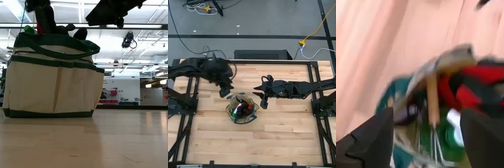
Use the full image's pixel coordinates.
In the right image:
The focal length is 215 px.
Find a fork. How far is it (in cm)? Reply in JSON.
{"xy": [432, 98], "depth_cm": 27.3}
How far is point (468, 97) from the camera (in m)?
0.243
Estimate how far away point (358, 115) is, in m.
0.377
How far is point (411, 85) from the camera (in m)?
0.266
